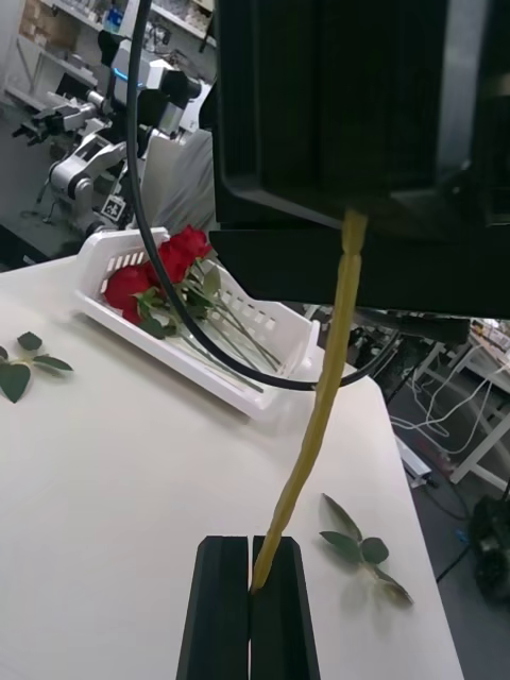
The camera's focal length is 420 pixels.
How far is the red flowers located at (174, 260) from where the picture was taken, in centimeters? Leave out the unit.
70.2

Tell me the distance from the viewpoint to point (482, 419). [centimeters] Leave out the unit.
337.2

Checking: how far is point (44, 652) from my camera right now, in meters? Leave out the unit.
0.265

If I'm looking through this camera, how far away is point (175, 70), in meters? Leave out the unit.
1.921

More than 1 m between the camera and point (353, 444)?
nope

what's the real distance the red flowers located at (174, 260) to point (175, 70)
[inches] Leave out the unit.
65.9

